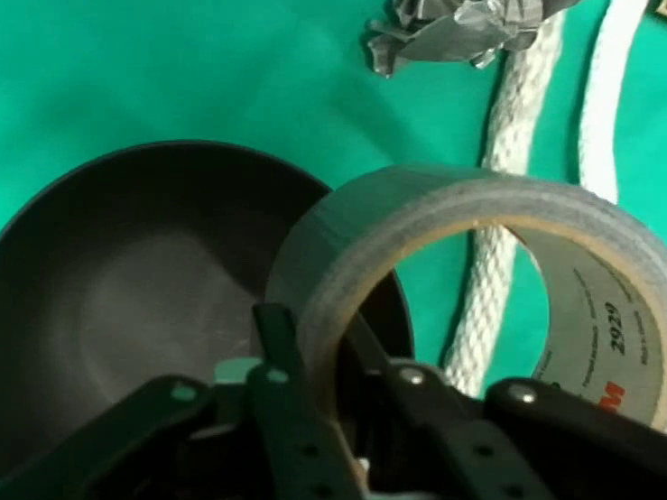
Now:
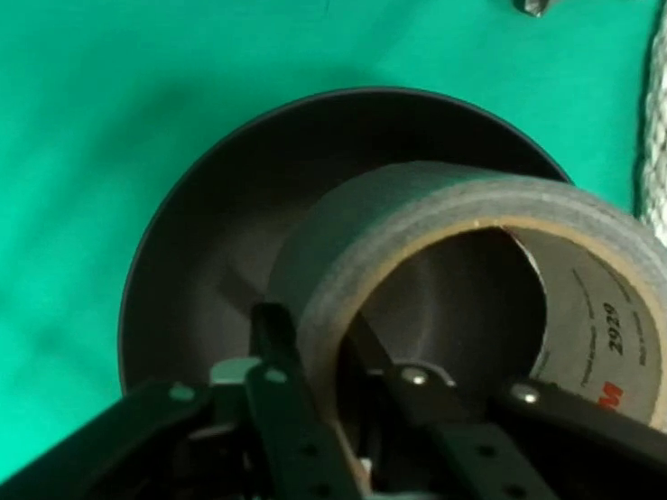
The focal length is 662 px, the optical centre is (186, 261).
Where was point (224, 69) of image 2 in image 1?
[96, 102]
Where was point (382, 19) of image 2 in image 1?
[245, 68]
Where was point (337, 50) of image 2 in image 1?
[202, 93]
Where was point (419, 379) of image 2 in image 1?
on the gripper
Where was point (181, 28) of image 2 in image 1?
[58, 60]
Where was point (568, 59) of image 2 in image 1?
[413, 119]
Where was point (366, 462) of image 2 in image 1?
on the gripper
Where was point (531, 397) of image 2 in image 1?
on the gripper
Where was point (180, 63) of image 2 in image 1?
[55, 92]
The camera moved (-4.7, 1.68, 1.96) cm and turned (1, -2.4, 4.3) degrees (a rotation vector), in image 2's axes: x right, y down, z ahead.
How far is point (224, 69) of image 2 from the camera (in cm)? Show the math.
In image 1: (96, 102)
Lens distortion: small
Without the rotation = (96, 102) rotated by (-1, 2.4, -4.3) degrees = (113, 121)
Disparity in x = 113 - 224 = -111 px
Pixels from centre = 113 - 186 = -73 px
Depth = (focal length * move right - pixels from centre * move ahead) / disparity = (662 * (-4.7) - (-73) * 1.96) / (-111) = (-3111.4 - (-143.08)) / (-111) = -2968.32 / (-111) = 26.7 cm
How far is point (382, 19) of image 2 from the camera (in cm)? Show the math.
In image 1: (245, 68)
Lens distortion: small
Without the rotation = (245, 68) rotated by (-1, 2.4, -4.3) degrees = (258, 75)
Disparity in x = 258 - 382 = -124 px
Pixels from centre = 258 - 186 = 72 px
Depth = (focal length * move right - pixels from centre * move ahead) / disparity = (662 * (-4.7) - 72 * 1.96) / (-124) = (-3111.4 - 141.12) / (-124) = -3252.52 / (-124) = 26.2 cm
